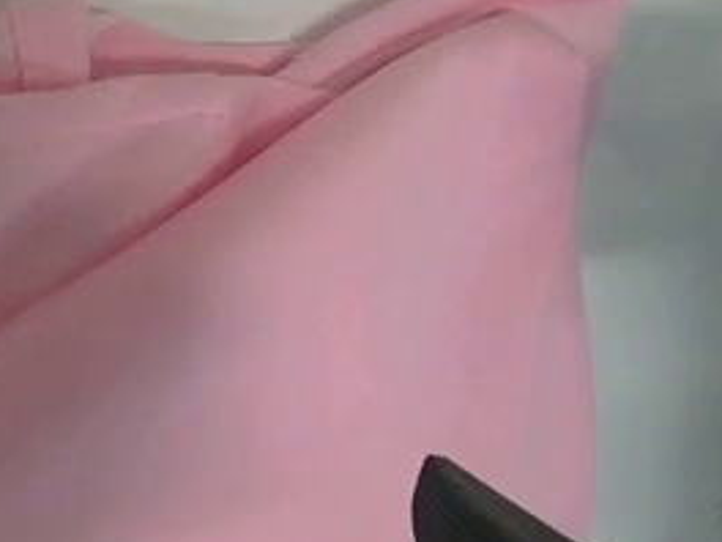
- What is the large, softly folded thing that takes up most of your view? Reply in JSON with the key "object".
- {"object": "pink fabric item"}
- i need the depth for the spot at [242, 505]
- The spot at [242, 505] sits about 0.233 metres away.
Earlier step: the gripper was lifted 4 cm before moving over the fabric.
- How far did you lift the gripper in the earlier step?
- 4 cm
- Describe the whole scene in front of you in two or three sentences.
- A piece of pink fabric, possibly a garment, fills most of the view, with a long diagonal fold and a narrow strip or loop near the upper left. It rests on a whitish-grey surface that is visible along the right side and at the top. The dark, ridged tip of my gripper pokes in at the bottom.
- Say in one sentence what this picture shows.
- A close-up of folded pink fabric lying on a pale surface, with a dark gripper tip reaching in from the bottom edge.
